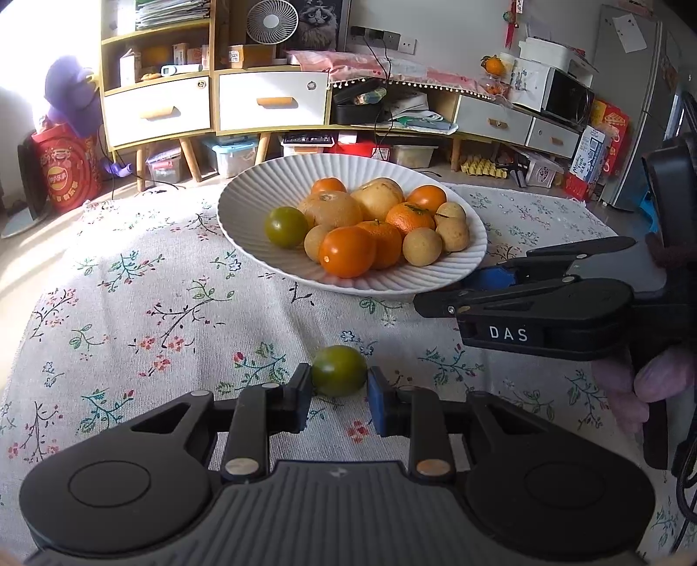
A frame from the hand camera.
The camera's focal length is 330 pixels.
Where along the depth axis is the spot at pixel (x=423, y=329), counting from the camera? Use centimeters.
Somewhere near 20.1 cm.
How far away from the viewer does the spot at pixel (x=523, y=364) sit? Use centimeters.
The camera is 18.2 cm from the spot at pixel (x=523, y=364).
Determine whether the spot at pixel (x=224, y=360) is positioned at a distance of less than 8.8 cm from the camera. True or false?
False.
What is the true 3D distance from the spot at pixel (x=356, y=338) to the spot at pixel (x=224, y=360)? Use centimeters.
My estimate is 7.6 cm.
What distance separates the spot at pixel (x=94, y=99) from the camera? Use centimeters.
It's roughly 67.7 cm from the lens.
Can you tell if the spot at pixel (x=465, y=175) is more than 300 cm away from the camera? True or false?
False.
